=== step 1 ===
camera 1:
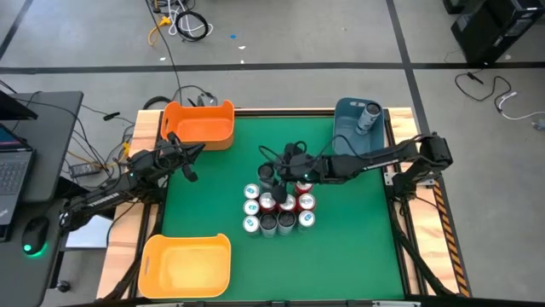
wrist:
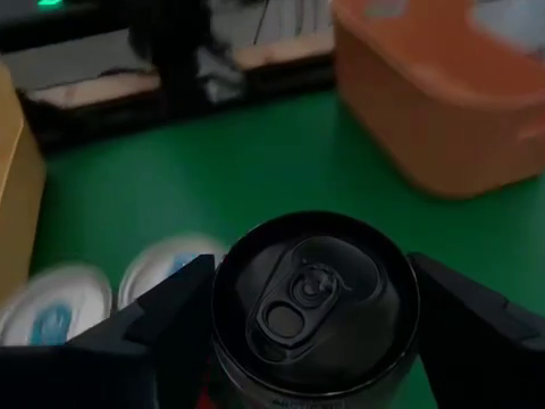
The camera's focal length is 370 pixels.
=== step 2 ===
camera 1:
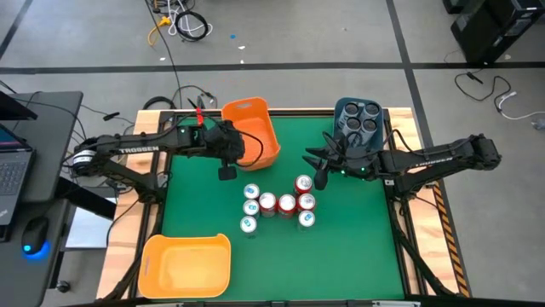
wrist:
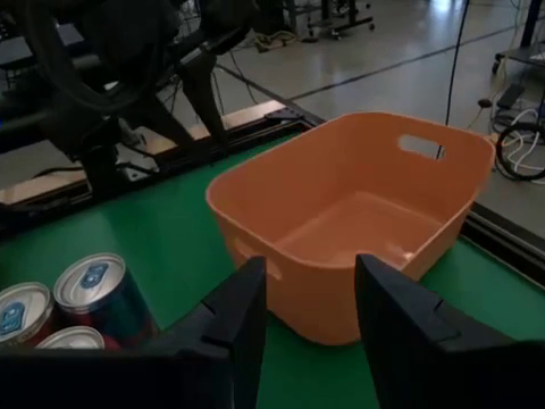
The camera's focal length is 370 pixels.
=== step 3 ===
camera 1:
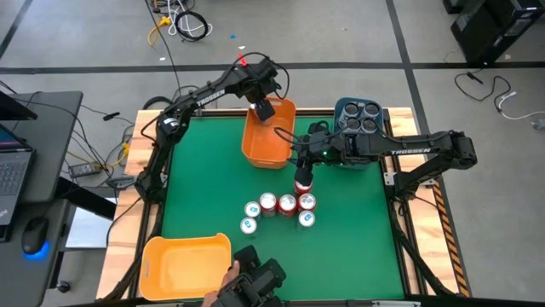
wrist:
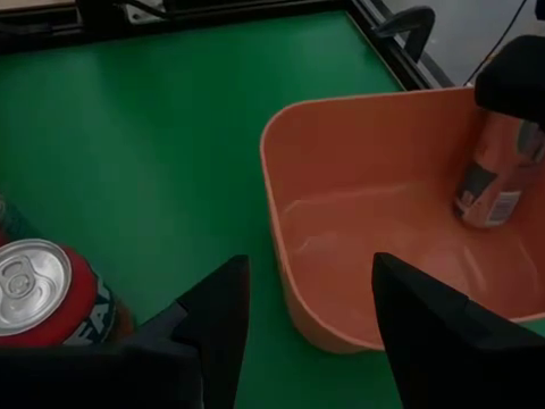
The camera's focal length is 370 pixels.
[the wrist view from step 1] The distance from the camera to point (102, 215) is 380 millimetres.
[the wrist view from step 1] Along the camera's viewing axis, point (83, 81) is 590 millimetres out.
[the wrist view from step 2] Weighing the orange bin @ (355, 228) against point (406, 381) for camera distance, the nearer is point (406, 381).
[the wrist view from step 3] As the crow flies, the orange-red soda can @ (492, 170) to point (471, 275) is 101 millimetres.
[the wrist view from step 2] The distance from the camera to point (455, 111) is 2500 millimetres.
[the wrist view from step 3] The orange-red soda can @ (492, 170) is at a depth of 319 millimetres.
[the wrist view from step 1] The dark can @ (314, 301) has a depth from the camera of 93 millimetres.
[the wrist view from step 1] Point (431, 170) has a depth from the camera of 339 millimetres.
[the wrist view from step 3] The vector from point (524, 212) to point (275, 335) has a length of 270 millimetres.
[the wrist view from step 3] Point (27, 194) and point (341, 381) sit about 343 millimetres from each other.
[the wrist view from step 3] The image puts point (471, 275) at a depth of 349 millimetres.
